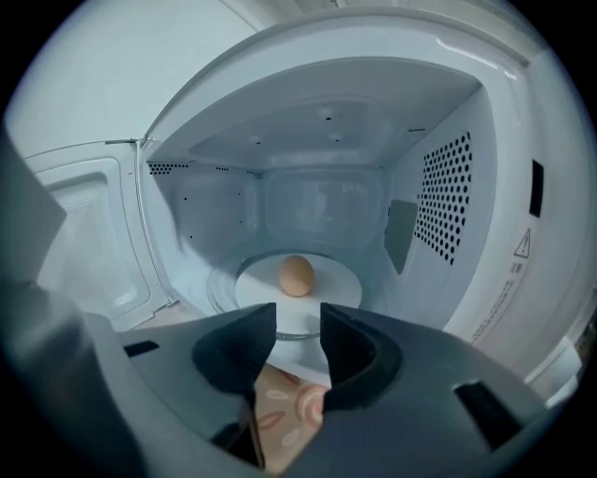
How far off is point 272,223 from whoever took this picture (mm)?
I'd estimate 395 mm.
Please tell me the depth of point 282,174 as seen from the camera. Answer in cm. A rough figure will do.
Somewhere near 34 cm.
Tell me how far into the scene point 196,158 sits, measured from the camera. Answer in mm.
I'd estimate 167 mm.
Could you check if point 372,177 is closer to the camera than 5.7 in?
no
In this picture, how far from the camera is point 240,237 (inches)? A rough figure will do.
Somewhere near 13 in.
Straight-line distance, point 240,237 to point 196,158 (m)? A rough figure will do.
0.20 m
